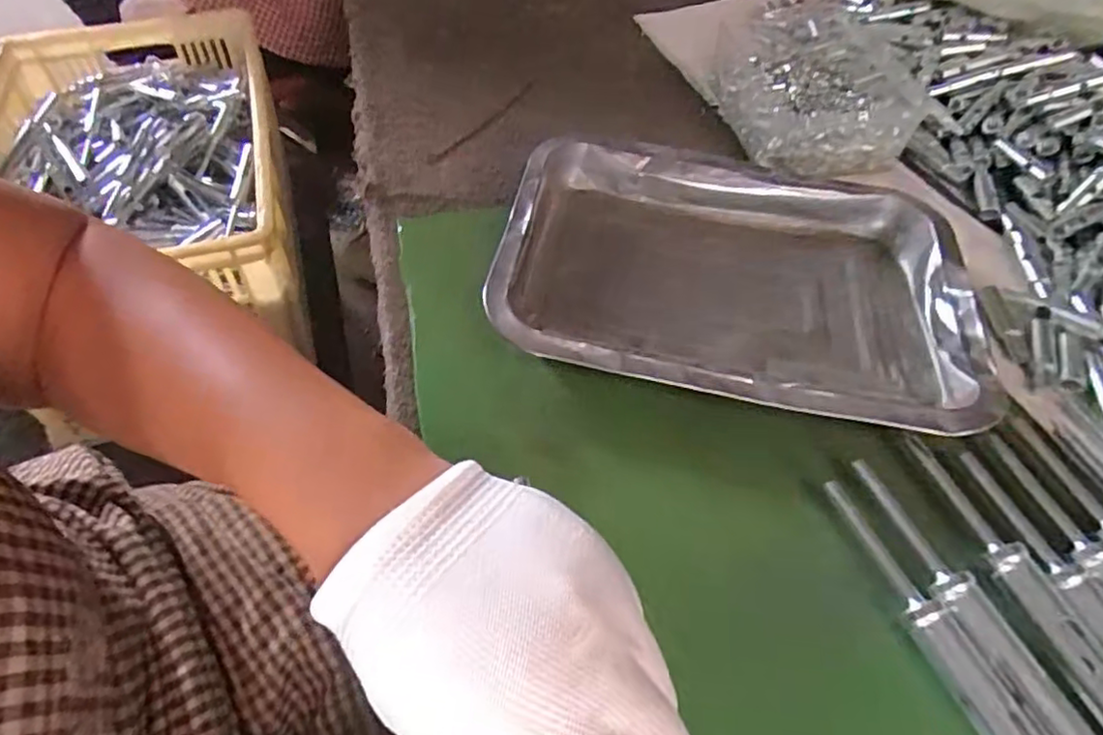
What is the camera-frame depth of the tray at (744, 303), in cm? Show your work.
Edge pixels: (483, 293), (1006, 393)
Real size across the line of sight: about 31.1 cm
Apparent size = sqrt((1006 - 483)^2 + (393 - 293)^2) = 532 px
Focal length: about 650 px
Depth = focal length * real size / apparent size = 650 * 31.1 / 532 = 38.0 cm
